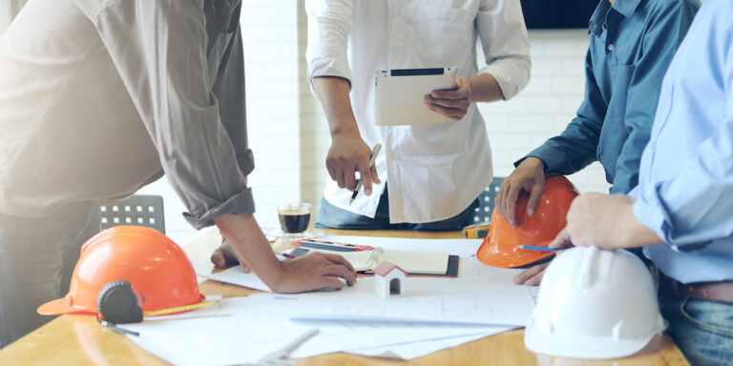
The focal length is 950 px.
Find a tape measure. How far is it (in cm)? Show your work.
Location: (131, 304)
Edges: (96, 302), (218, 302)
Apparent size = 218 - 96 = 122 px
Physical size ≈ 20.7 cm
Depth = focal length · physical size / apparent size = 950 · 20.7 / 122 = 161.2 cm
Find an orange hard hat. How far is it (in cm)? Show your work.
Location: (134, 268)
Edges: (38, 308), (191, 266)
Apparent size = √((191 - 38)² + (308 - 266)²) = 159 px
Physical size ≈ 28.4 cm
Depth = focal length · physical size / apparent size = 950 · 28.4 / 159 = 169.7 cm
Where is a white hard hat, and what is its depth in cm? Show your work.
Location: (594, 306)
Edges: (527, 323), (655, 291)
Apparent size = √((655 - 527)² + (323 - 291)²) = 132 px
Physical size ≈ 21.1 cm
Depth = focal length · physical size / apparent size = 950 · 21.1 / 132 = 151.9 cm
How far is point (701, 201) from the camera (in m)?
1.49
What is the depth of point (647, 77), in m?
1.85
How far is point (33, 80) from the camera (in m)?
1.90
